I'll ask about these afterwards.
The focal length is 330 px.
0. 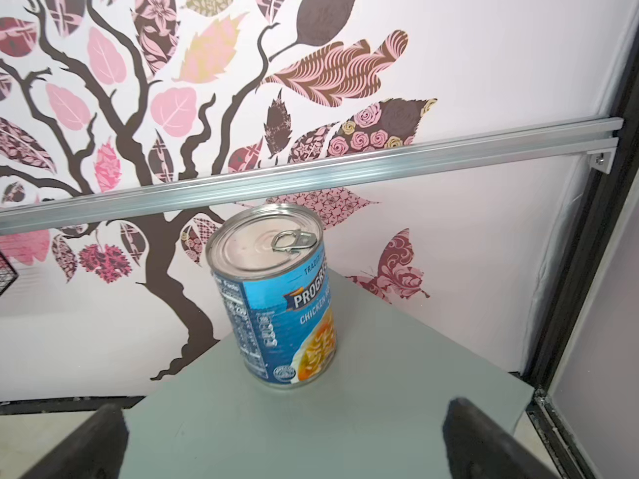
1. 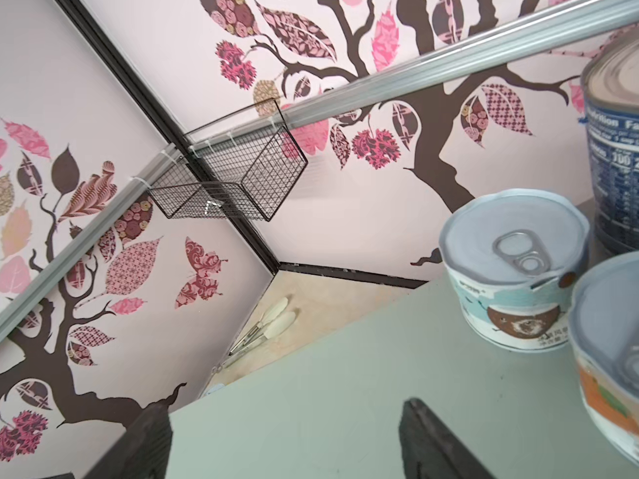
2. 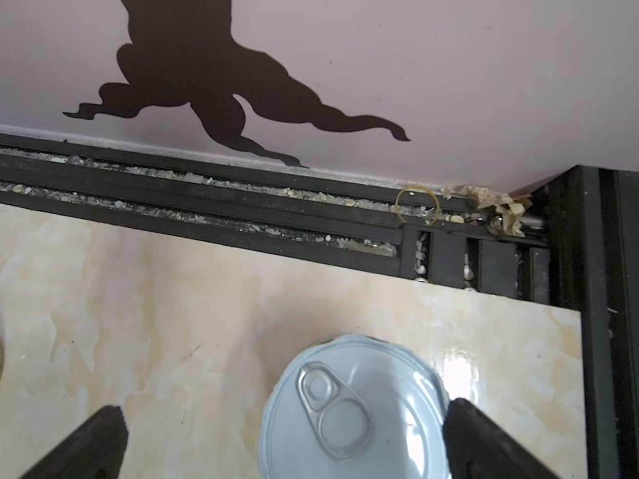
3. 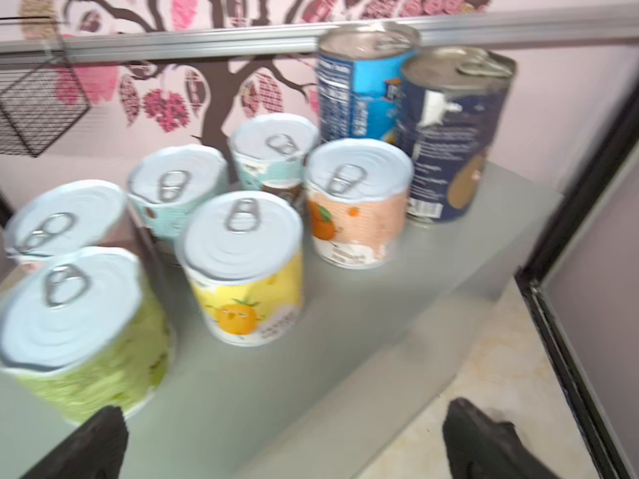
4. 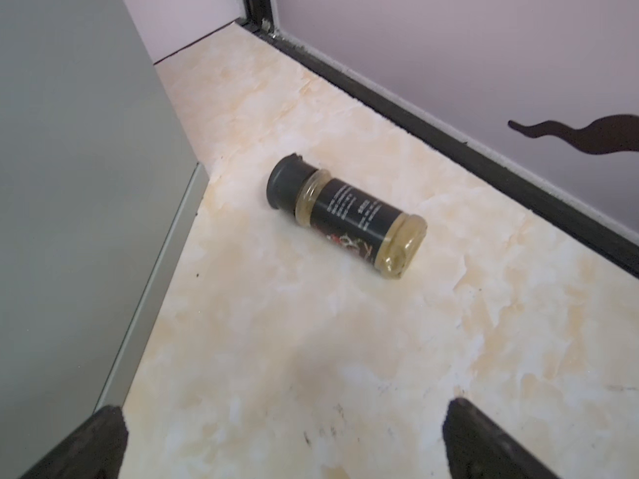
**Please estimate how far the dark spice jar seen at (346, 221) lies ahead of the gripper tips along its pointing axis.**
12.5 cm

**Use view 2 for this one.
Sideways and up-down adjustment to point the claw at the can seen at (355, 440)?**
2.8 cm right; 3.1 cm down

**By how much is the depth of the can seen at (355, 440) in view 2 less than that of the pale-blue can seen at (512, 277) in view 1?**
5.9 cm

